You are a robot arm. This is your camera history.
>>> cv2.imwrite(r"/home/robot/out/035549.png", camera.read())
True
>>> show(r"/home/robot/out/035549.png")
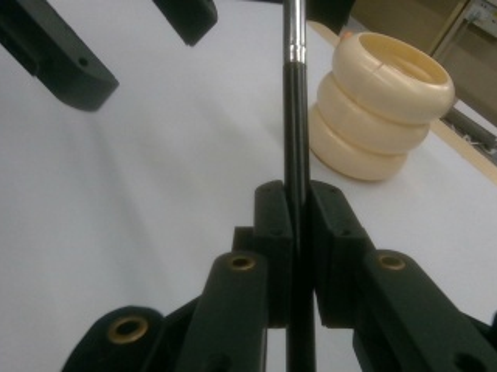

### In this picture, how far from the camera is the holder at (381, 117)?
253 millimeters

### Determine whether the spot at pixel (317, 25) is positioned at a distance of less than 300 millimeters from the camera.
No

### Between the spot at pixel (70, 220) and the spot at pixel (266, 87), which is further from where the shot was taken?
The spot at pixel (266, 87)

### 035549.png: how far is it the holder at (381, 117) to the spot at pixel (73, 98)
212 millimeters

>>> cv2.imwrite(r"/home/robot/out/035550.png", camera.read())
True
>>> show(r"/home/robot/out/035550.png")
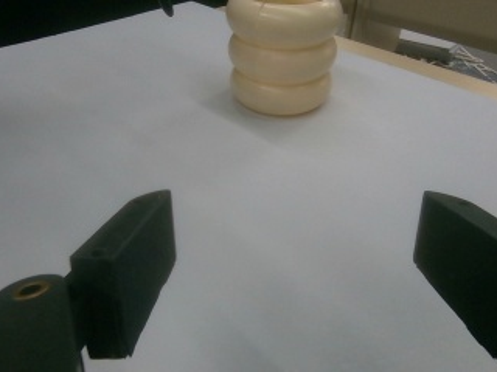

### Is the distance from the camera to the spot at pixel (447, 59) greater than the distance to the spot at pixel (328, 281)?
Yes

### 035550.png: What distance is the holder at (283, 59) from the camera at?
284 millimeters

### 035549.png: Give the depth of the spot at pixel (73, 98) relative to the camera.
116 millimeters

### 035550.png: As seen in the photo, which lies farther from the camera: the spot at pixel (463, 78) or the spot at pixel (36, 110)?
The spot at pixel (463, 78)

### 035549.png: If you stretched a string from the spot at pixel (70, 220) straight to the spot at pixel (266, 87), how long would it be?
244 millimeters

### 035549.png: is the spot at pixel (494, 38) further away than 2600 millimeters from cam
No

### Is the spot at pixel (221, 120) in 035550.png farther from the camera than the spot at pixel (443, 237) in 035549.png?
Yes

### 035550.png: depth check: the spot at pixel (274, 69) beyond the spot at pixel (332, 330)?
Yes

